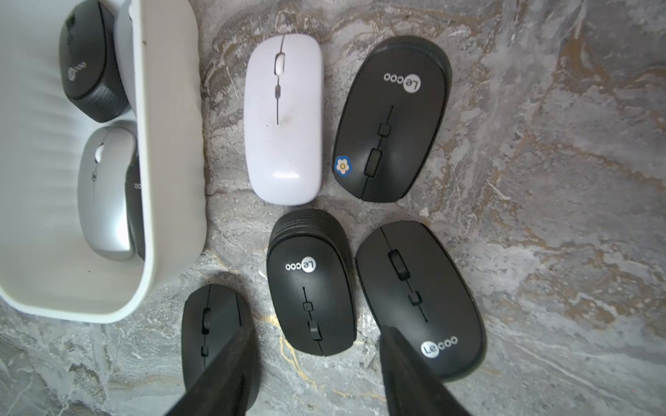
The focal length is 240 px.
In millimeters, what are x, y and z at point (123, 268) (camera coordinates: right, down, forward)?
(-198, 53, 217)

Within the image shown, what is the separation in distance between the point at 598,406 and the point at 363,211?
7.10 inches

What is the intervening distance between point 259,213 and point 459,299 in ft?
0.487

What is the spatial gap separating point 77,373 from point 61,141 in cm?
22.5

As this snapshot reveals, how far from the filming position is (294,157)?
0.531 feet

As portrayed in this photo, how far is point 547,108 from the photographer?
0.155 metres

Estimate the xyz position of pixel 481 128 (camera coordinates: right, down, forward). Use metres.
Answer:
(0.096, -0.048, 0.162)

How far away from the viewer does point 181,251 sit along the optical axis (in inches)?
6.25

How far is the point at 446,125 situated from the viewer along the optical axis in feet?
0.542

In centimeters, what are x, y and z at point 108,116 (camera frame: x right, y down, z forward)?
(-19.1, -7.2, 19.2)

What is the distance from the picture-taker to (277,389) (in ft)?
0.661

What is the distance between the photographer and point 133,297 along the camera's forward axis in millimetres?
139

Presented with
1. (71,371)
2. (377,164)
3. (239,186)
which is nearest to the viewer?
(377,164)

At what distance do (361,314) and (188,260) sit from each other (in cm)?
13.4

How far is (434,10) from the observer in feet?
0.531

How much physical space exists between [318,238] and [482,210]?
109 mm

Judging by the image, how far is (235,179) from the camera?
0.643 ft

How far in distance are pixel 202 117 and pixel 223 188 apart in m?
0.056

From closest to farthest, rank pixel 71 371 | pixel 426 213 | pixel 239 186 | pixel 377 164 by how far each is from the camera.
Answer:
pixel 377 164, pixel 426 213, pixel 239 186, pixel 71 371

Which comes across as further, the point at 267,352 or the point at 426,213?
the point at 267,352

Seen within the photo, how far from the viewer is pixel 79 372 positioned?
0.242 m

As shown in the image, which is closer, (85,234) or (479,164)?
(479,164)
